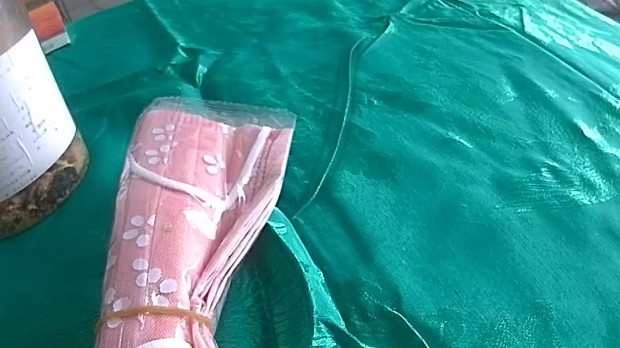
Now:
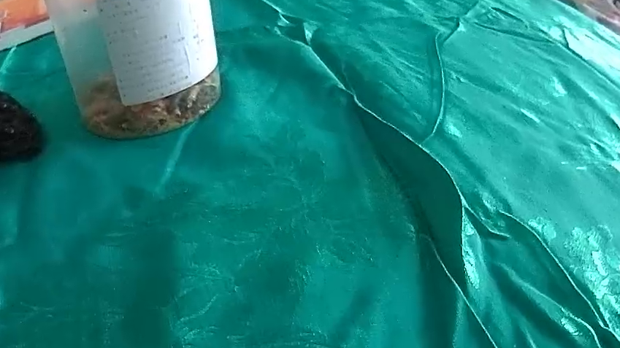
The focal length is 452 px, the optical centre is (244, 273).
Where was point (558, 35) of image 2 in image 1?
[513, 17]
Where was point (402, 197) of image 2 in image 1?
[250, 304]
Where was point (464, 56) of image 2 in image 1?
[385, 68]
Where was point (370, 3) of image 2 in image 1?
[289, 14]
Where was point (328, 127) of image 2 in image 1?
hidden
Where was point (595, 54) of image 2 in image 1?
[559, 34]
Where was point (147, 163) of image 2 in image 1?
out of view
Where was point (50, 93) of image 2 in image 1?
out of view
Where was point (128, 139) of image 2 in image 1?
out of view
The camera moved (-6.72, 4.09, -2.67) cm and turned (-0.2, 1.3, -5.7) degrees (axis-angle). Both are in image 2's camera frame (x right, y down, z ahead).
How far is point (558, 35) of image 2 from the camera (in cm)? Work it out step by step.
Same point in image 1: (513, 17)
Lens distortion: too large to triangulate
Depth by eye ≈ 31.8 cm
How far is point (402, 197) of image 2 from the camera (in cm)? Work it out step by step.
Same point in image 1: (250, 304)
Lens distortion: too large to triangulate
Depth by eye ≈ 17.5 cm
